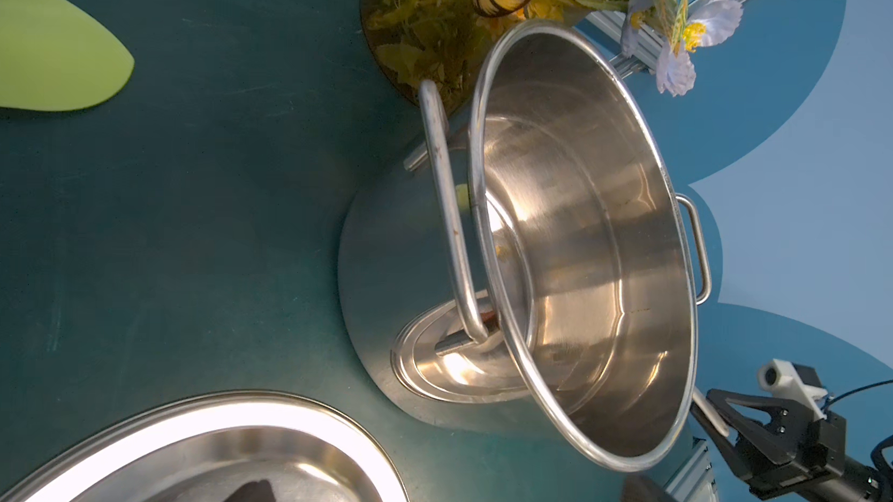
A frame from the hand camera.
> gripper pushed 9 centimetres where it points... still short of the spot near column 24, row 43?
yes
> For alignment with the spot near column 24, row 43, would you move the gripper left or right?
left
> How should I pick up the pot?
Grip it by its side handles.
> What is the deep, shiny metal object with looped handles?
It is a stainless steel cooking pot.
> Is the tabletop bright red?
No, it's dark green.
